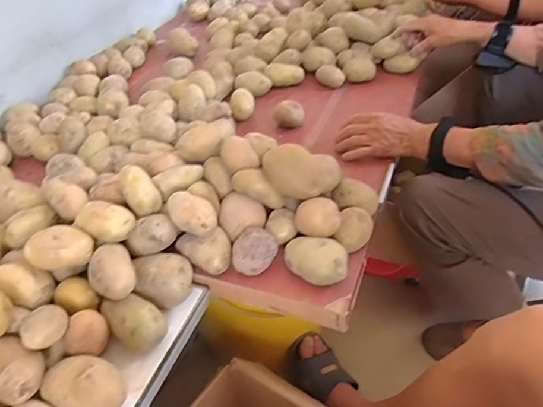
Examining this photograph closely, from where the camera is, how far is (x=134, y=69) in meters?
1.07

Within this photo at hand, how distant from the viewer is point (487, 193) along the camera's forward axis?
67.9cm

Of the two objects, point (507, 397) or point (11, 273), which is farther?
point (11, 273)

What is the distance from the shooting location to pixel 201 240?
0.58m

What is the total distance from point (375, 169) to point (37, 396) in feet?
1.85

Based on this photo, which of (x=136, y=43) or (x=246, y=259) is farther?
(x=136, y=43)

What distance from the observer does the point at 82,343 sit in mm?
493

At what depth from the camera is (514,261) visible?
69.9 centimetres

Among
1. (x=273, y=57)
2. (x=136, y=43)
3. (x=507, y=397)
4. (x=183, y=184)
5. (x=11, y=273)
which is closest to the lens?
(x=507, y=397)

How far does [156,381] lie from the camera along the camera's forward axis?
20.29 inches

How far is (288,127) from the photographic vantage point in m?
0.85

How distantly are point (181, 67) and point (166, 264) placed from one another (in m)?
0.55

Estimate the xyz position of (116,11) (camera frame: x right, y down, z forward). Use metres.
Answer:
(-0.403, -0.498, 1.156)

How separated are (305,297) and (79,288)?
0.27m

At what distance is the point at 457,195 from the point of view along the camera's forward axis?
0.68 meters

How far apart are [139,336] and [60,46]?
845 mm

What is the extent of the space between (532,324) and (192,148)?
48.9 cm

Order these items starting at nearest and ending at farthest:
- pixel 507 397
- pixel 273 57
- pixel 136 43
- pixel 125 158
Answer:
pixel 507 397 → pixel 125 158 → pixel 273 57 → pixel 136 43

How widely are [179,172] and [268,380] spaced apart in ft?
1.10

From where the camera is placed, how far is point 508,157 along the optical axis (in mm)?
633

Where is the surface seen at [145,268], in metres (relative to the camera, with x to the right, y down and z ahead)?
(-0.158, 0.082, 0.559)

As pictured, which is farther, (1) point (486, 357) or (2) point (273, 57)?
(2) point (273, 57)

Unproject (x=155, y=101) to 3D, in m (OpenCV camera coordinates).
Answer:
(-0.230, -0.203, 0.889)
